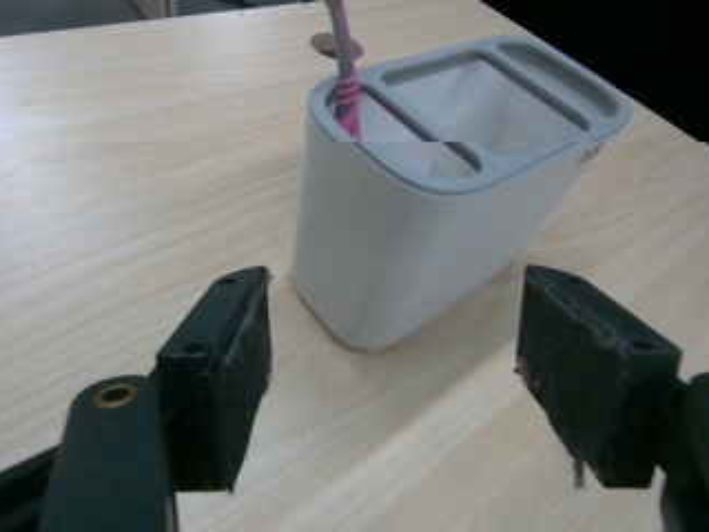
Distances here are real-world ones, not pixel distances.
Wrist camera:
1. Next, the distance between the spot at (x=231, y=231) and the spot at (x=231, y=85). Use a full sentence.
The spot at (x=231, y=231) and the spot at (x=231, y=85) are 153 mm apart.
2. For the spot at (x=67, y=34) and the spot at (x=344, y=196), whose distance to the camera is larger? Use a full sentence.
Out of the spot at (x=67, y=34) and the spot at (x=344, y=196), the one further from the camera is the spot at (x=67, y=34).
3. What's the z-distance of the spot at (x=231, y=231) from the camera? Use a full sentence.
The depth of the spot at (x=231, y=231) is 273 mm.
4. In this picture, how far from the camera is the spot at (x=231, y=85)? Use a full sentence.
The depth of the spot at (x=231, y=85) is 367 mm.
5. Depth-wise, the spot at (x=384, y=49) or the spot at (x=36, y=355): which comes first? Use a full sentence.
Between the spot at (x=384, y=49) and the spot at (x=36, y=355), the one that comes first in depth is the spot at (x=36, y=355).
